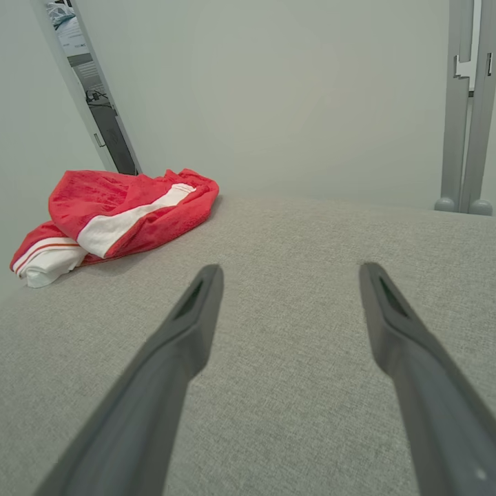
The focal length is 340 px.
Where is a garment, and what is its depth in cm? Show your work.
Pixel: (127, 198)
Opposite edges: (24, 239), (205, 177)
Size in the image = √((205 − 24)² + (239 − 177)²) = 191 px
Actual size ≈ 27.9 cm
Depth = focal length × actual size / size in the image = 340 × 27.9 / 191 = 49.7 cm
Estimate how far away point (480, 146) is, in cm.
61.1
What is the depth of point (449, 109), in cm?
60.6
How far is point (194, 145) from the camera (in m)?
1.002
